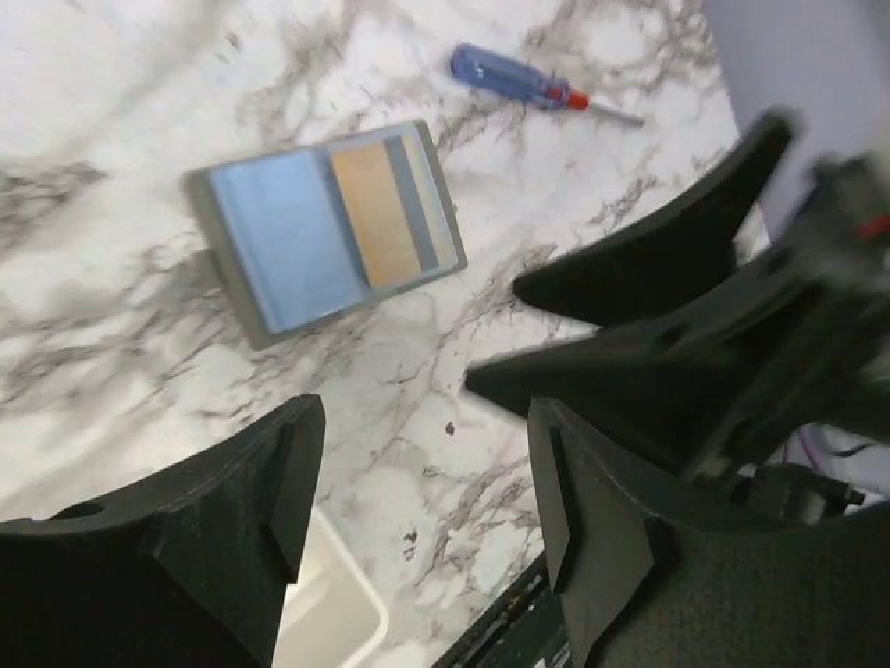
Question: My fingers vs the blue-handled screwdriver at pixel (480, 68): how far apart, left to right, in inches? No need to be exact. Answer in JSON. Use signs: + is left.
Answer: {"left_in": -1}

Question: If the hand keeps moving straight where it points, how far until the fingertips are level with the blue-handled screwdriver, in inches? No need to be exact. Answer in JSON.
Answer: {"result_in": 12}

